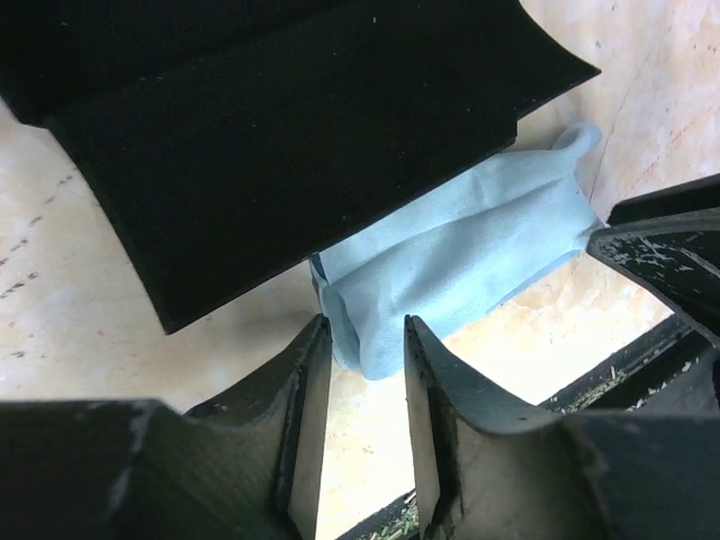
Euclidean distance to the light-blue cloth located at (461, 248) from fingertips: 1.8 inches
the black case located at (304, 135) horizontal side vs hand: left
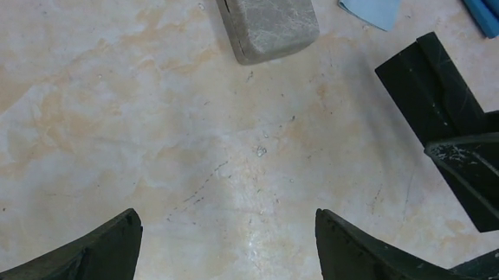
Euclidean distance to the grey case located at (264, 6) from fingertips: 7.4 inches
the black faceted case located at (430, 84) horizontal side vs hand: right
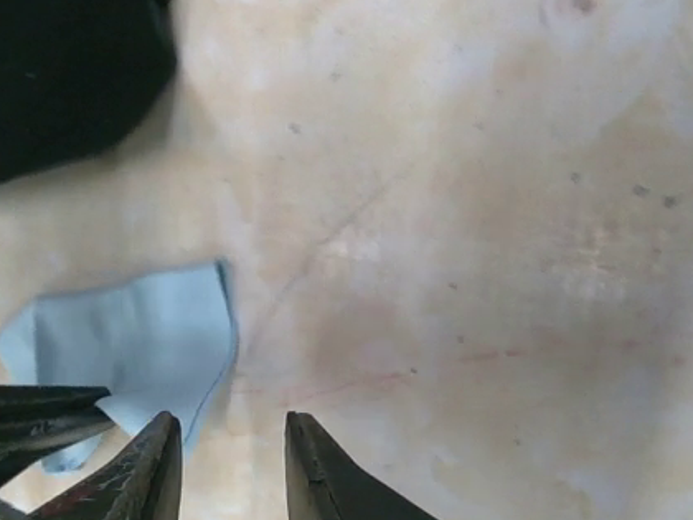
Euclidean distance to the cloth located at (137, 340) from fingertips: 3.2 inches
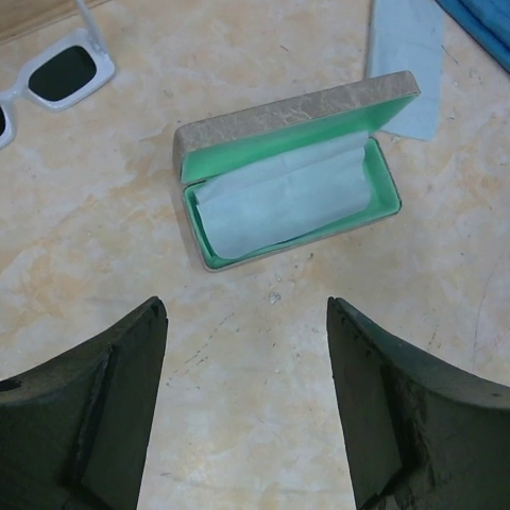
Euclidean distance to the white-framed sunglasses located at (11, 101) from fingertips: 10.3 inches
